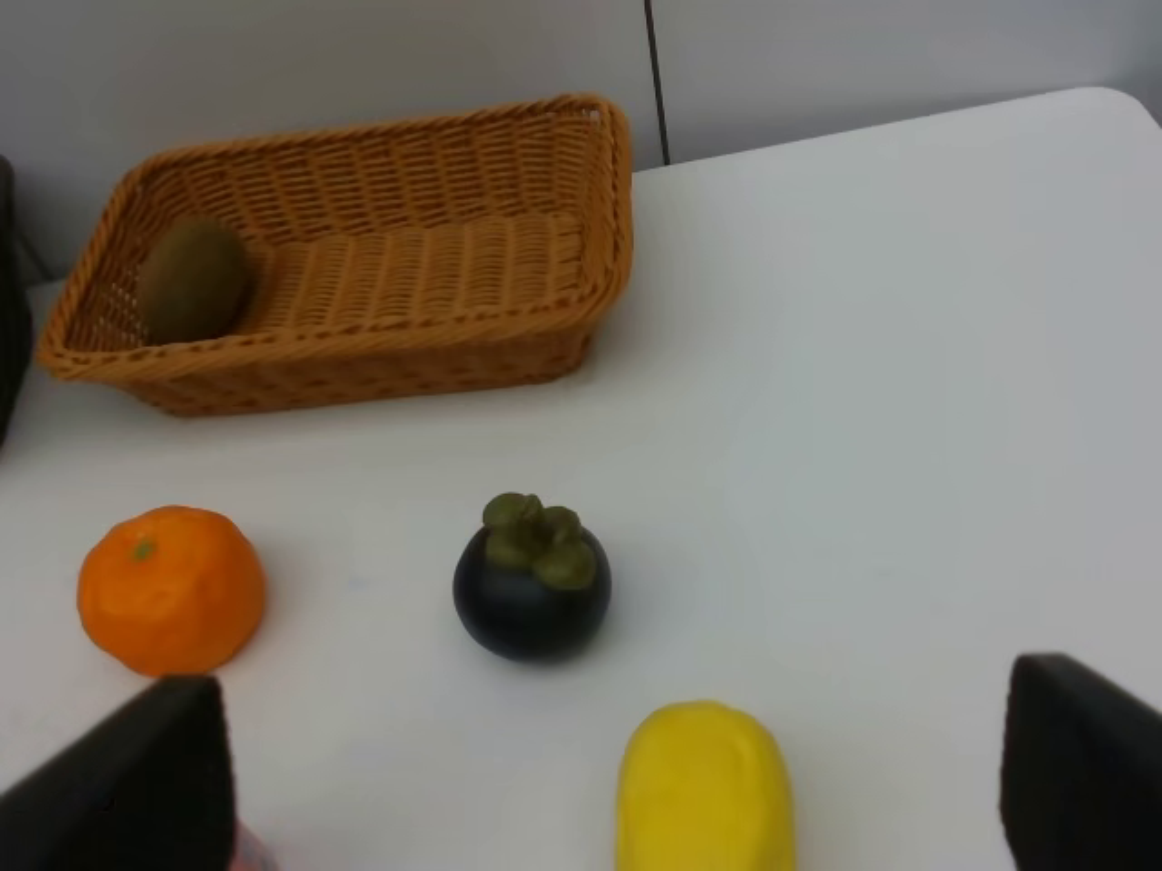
Question: If the mangosteen and the tan basket at (438,254) were moved into a crowded drawer, which would need the larger clear patch, the mangosteen or the tan basket at (438,254)?
Answer: The tan basket

Question: Sweeping across the picture rightward, which of the kiwi or the mangosteen gets touched last?
Answer: The mangosteen

Question: With fake shallow focus locked on the nearest part of the scene, which of the kiwi or the mangosteen would look softer?
Answer: The kiwi

Question: From the camera's view, does putting your hand on the right side of the orange at (171,590) and pushing move the orange at (171,590) toward the mangosteen?
Answer: No

Question: Would the NumPy slice img[:, img.shape[1] // 2:] include the kiwi?
Answer: No

Question: From the viewpoint of someone looking back toward the camera, is the orange at (171,590) on their right or left?
Answer: Right

